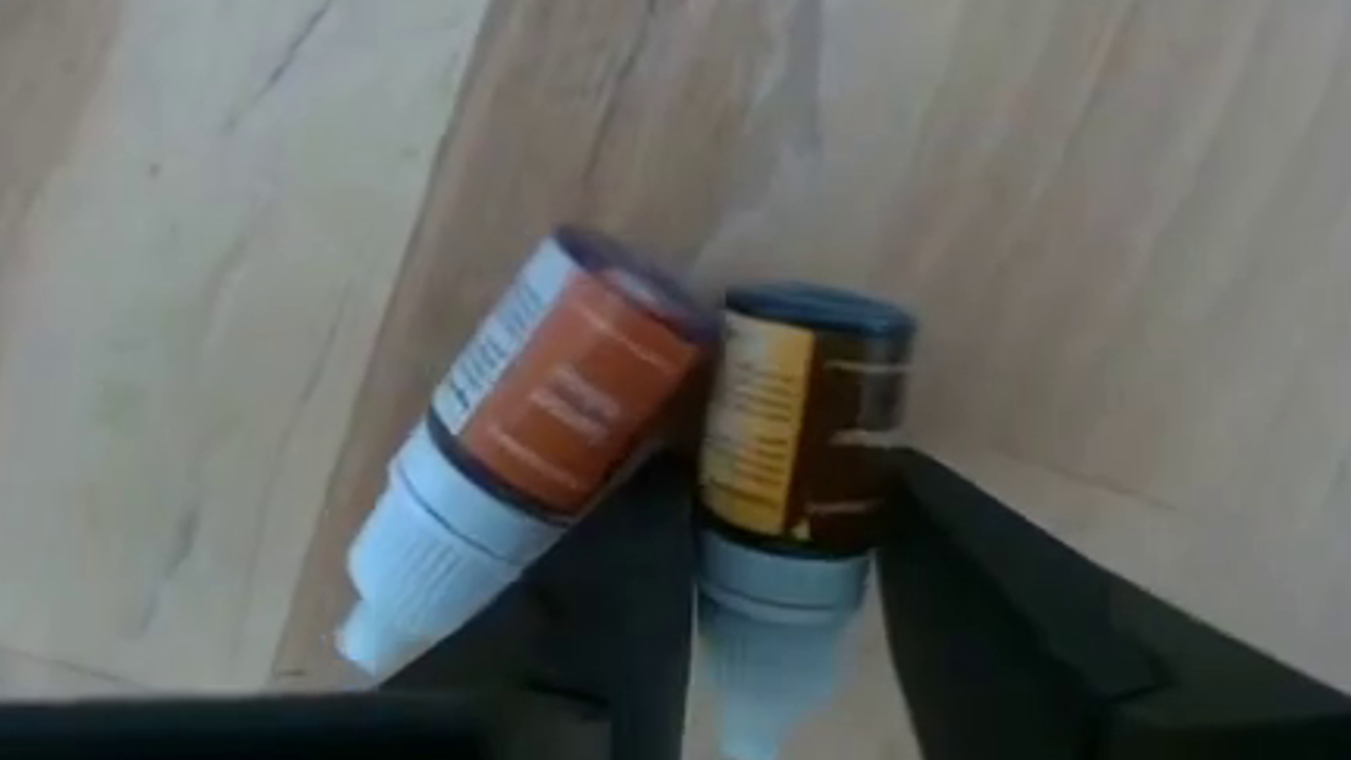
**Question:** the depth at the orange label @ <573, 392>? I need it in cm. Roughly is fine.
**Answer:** 9 cm

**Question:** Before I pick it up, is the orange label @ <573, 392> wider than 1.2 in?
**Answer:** no

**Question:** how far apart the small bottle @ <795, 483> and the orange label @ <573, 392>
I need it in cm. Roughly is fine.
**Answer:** 2 cm

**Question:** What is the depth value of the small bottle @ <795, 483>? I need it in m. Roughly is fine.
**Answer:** 0.09 m

